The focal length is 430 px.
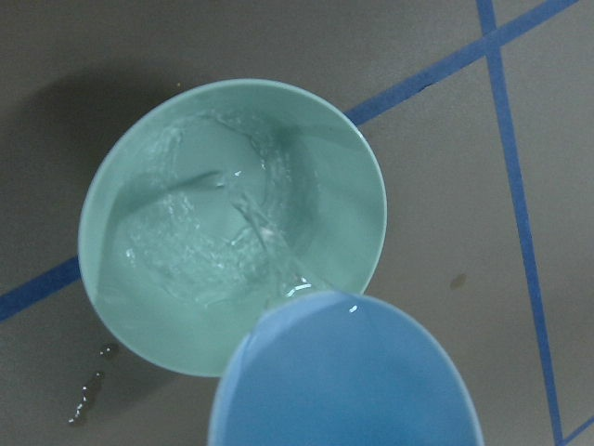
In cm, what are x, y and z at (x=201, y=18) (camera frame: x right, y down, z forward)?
(-3.9, -8.3, 17.5)

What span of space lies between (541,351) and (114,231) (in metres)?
0.33

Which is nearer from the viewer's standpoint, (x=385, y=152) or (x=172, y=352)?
(x=172, y=352)

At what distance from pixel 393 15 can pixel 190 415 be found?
23.1cm

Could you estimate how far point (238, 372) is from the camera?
0.511 feet

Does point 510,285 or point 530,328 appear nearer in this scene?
point 510,285

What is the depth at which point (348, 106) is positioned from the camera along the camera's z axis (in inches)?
8.36

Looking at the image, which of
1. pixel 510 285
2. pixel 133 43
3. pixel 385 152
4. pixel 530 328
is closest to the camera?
pixel 133 43

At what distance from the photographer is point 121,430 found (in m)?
0.22

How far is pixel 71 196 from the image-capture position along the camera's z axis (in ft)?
0.58

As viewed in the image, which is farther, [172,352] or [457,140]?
[457,140]

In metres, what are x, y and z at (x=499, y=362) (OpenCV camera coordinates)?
(0.154, 0.107, 0.324)

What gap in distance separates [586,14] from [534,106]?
60 mm

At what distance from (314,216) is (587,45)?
0.671ft

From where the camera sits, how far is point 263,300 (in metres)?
0.21

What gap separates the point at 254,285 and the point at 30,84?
127mm

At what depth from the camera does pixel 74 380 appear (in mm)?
201

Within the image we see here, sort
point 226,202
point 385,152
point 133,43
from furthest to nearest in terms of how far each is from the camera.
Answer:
point 385,152
point 226,202
point 133,43

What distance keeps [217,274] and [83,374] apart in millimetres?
79

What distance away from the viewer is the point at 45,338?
19.1 cm

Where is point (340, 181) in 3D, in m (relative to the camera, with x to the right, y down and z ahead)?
(0.019, -0.018, 0.193)

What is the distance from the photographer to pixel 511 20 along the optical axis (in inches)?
9.18

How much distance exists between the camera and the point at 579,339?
35.6 centimetres
